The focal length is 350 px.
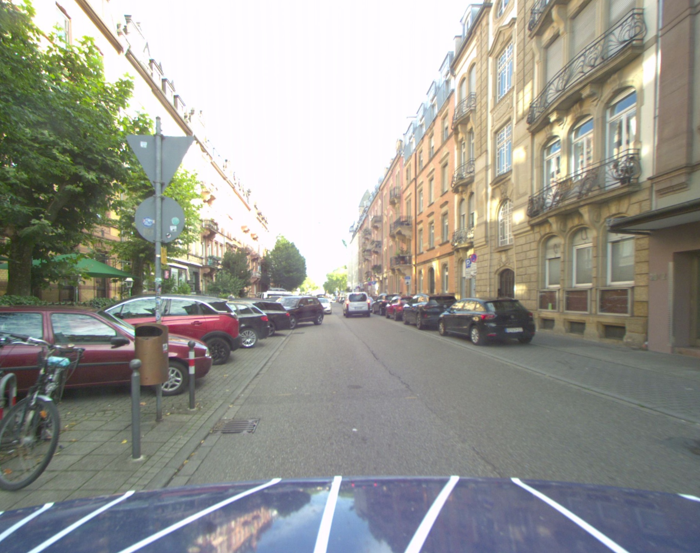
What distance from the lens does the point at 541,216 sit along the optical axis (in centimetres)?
1277

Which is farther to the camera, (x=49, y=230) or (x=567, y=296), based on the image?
(x=567, y=296)

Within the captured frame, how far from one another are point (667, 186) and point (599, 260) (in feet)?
8.71

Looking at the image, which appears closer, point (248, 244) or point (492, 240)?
point (492, 240)

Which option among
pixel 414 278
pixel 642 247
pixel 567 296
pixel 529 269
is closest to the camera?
pixel 642 247

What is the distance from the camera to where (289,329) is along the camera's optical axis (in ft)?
45.7

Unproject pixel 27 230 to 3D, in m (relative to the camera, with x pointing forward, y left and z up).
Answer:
(9.84, 9.40, 1.31)

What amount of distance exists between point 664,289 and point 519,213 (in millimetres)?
6853

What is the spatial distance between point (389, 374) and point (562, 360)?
4441mm

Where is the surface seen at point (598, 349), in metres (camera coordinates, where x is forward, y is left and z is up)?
(9.85, -6.97, -2.08)

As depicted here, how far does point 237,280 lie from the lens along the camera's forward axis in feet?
113

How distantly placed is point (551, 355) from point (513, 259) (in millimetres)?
7233

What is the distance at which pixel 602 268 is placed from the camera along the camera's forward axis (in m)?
10.6

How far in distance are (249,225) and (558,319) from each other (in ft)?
151

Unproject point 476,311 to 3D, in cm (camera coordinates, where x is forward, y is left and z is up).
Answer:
(1050, -377, -107)

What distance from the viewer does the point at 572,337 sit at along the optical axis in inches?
450

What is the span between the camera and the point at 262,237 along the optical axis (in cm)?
6909

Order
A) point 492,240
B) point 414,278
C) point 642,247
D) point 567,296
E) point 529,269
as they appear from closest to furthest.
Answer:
point 642,247, point 567,296, point 529,269, point 492,240, point 414,278

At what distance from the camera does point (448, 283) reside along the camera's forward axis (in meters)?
22.9

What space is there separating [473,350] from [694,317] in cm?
490

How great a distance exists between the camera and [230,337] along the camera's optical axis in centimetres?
775

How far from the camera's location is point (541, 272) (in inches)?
531

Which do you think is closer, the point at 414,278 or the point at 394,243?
the point at 414,278
